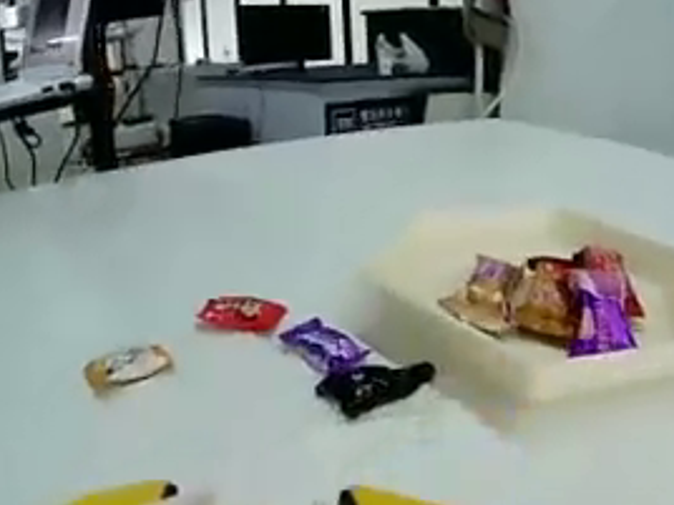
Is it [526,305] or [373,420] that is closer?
[373,420]

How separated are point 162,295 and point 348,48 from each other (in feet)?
13.648

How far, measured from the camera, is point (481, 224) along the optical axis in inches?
14.67

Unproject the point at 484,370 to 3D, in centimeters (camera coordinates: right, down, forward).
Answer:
(6.7, 5.2, 22.6)

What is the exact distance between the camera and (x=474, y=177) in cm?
59.9

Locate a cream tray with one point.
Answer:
(423, 300)

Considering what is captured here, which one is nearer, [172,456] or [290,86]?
[172,456]

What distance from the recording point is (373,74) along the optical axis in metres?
2.309

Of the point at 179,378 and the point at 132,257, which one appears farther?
the point at 132,257

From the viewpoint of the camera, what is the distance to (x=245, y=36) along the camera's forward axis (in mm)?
2604

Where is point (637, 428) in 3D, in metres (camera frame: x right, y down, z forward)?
(0.140, 0.078, 0.204)

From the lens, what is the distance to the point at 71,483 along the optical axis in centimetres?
16.9

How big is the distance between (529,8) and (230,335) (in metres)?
2.500

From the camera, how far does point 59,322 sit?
0.926ft

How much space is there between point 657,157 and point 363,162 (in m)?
0.542

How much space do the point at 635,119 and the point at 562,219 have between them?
220.5 centimetres

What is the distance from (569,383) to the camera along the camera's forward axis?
0.206 meters

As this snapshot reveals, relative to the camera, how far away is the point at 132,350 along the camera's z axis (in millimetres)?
252
